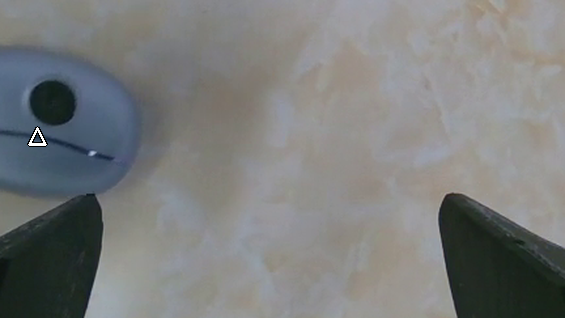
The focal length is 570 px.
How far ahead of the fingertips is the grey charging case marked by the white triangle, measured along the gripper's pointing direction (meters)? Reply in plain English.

The axial distance from the jaws to the grey charging case marked by the white triangle is 0.031 m.

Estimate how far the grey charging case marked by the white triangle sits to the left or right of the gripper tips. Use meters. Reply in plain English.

The left/right gap between the gripper fingers and the grey charging case marked by the white triangle measures 0.074 m to the left.

